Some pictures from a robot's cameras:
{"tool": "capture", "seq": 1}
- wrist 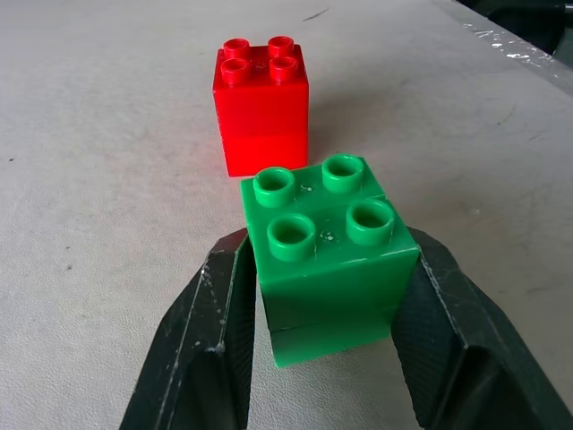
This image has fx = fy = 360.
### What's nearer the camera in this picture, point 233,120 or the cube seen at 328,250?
the cube seen at 328,250

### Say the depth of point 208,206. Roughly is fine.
0.13m

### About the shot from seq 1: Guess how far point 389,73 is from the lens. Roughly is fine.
0.19m

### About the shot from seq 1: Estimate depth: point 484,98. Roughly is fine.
0.18m

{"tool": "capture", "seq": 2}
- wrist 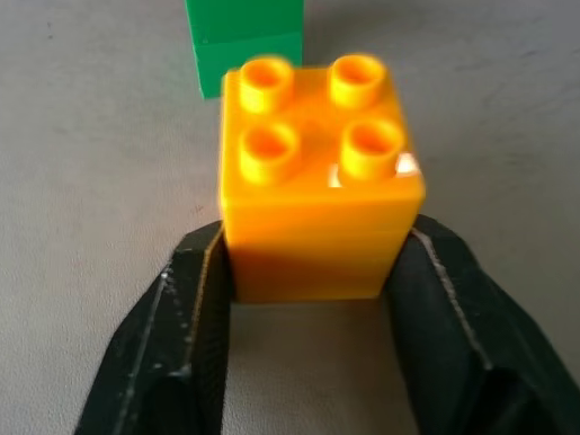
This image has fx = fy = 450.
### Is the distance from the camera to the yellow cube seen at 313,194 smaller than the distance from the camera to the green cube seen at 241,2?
yes

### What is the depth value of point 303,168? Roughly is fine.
0.07m

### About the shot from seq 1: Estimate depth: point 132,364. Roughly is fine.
0.10m

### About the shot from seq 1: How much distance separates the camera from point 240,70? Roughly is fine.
0.12m

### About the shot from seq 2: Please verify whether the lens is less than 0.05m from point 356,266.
no

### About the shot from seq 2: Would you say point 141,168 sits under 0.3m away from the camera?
yes

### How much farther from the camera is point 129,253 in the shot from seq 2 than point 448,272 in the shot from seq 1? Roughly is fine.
0.03m

